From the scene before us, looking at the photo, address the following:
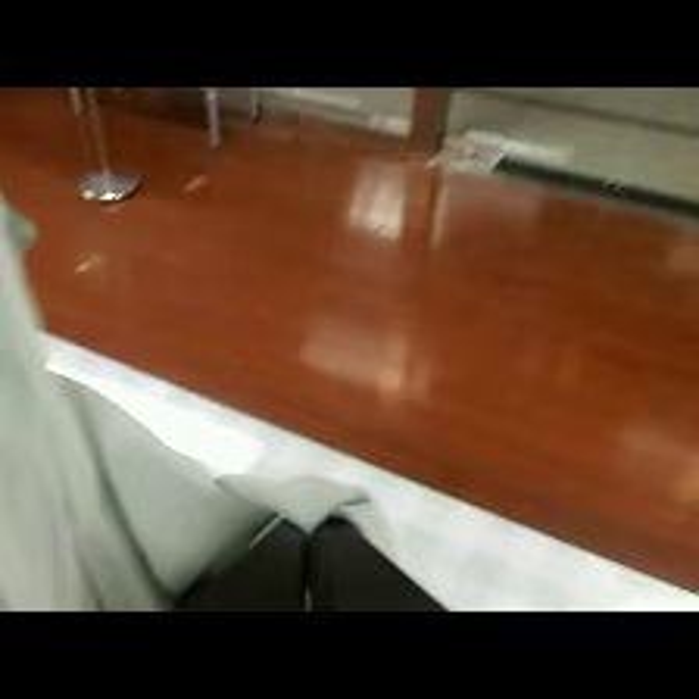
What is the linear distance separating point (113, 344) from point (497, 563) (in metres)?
0.630

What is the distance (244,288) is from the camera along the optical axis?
115.1cm

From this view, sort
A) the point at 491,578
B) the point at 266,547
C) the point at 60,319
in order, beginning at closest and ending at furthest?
the point at 266,547, the point at 491,578, the point at 60,319

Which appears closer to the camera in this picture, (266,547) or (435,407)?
(266,547)

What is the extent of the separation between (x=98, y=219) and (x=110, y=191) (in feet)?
0.313

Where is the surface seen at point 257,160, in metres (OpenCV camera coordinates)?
(-0.093, -0.462, 1.450)

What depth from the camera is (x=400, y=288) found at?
1141mm

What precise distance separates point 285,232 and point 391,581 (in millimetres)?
1164

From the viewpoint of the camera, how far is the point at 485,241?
4.023 feet

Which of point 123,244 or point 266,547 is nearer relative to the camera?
point 266,547

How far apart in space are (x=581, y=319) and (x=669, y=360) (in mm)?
133

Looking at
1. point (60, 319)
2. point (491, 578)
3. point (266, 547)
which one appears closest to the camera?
point (266, 547)

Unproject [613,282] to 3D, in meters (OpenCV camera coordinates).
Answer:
(0.492, -0.168, 1.137)

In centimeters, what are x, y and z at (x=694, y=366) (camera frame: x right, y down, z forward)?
(54.3, -3.0, 99.7)

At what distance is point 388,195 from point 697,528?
80.1 centimetres

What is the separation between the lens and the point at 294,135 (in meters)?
1.522

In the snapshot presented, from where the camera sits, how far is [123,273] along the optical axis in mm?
1191

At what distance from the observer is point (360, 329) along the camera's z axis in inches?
42.19

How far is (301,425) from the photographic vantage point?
932 millimetres

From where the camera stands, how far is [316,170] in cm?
141.5

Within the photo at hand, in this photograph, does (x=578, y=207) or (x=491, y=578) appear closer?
(x=491, y=578)

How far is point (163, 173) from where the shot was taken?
1.427m

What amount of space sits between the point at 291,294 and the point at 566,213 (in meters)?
0.536
